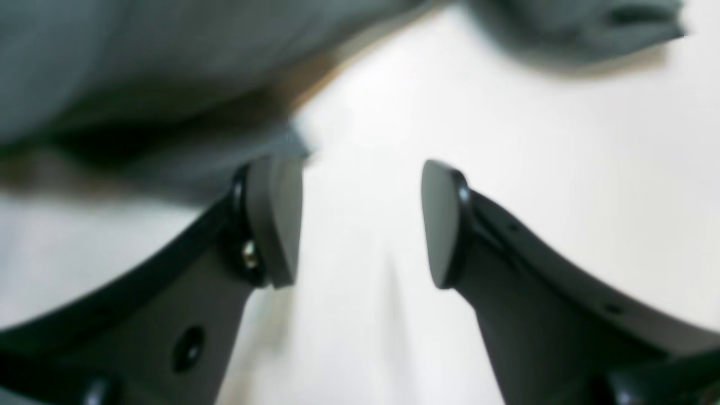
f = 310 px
distance from camera to the point at (247,54)? In millimetres, please. Leave out the unit.
Answer:
130
Does the camera see the point at (354,228) at a greater distance than the point at (706,174)?
Answer:
Nope.
closest to cam between the point at (381,127) and the point at (609,41)?
Answer:
point at (381,127)
i need the depth for the point at (264,144)
In millimetres, please. Leave out the unit.
Answer:
144
What's the camera depth reading for the point at (336,220)? In millimetres, please. Leave out the unit.
Answer:
153
